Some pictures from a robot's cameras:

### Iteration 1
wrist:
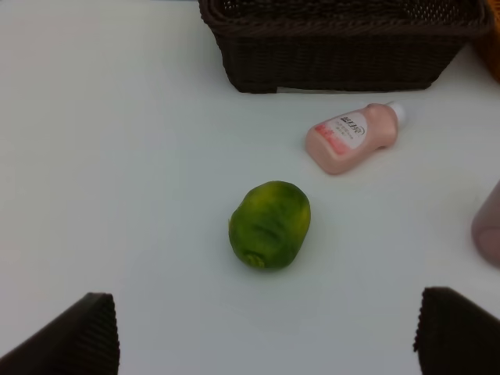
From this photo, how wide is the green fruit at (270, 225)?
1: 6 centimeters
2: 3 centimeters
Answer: 1
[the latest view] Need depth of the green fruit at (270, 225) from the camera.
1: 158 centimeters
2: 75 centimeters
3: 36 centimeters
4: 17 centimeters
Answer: 3

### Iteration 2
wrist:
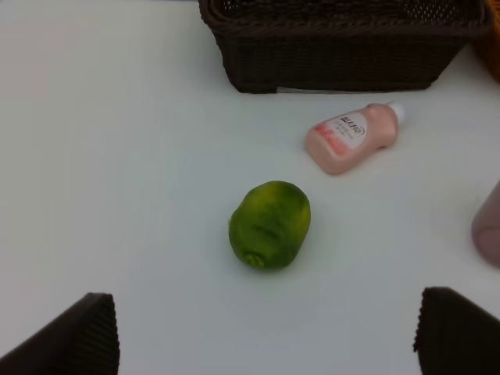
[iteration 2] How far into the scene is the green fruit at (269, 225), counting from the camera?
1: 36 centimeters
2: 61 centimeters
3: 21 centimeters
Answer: 1
